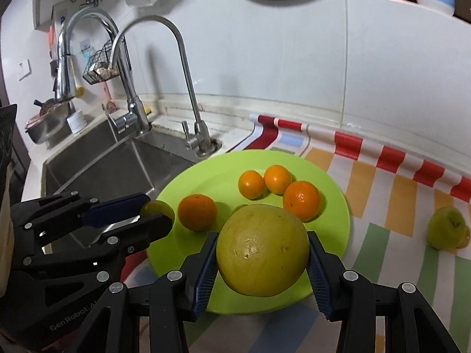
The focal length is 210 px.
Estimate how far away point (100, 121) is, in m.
0.68
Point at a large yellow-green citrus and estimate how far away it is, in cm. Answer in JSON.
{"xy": [263, 244], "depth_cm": 8.7}
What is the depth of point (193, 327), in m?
0.14
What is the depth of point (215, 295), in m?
0.15
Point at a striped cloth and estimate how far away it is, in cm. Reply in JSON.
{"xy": [259, 348], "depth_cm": 12.3}
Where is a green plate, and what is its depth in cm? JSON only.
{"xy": [215, 177], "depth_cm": 26.8}
